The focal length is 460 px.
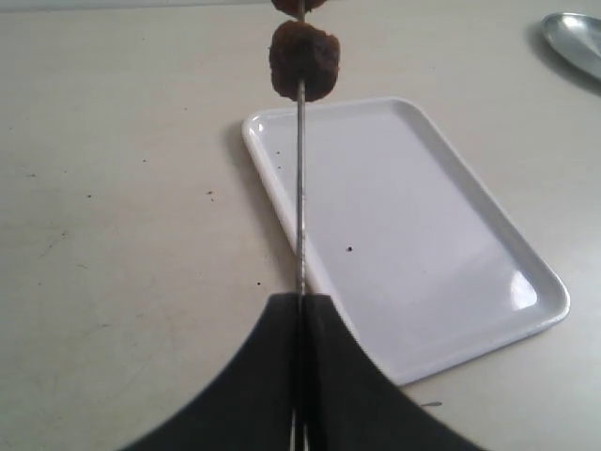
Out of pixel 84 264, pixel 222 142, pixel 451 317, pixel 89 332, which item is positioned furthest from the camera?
pixel 222 142

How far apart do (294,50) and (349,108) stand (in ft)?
1.093

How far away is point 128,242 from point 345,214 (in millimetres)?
163

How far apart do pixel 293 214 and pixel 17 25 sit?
338 millimetres

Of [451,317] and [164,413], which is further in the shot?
[451,317]

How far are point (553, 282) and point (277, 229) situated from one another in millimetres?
215

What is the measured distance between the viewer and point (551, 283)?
358 mm

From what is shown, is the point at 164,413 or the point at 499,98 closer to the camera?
the point at 164,413

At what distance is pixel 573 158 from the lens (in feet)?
1.562

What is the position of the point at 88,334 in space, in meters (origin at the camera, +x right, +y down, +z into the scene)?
(-0.123, 0.076, 0.274)

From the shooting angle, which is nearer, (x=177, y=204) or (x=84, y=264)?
(x=84, y=264)

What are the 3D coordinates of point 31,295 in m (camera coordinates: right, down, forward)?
(-0.162, 0.055, 0.283)

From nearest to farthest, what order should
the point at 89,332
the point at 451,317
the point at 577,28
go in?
the point at 89,332 → the point at 451,317 → the point at 577,28

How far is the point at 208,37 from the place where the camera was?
0.499m

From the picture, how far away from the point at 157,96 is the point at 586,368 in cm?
40.1

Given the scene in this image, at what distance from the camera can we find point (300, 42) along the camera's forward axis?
12.6cm

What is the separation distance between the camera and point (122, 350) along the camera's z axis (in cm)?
27.1

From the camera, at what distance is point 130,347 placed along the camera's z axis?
27.4cm

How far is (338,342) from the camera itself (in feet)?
0.296

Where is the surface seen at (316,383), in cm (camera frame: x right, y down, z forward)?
(0.3, 3.1, 8.0)

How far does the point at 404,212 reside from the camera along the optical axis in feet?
1.252

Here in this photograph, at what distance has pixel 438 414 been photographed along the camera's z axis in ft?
0.922

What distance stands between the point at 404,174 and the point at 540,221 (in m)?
0.124
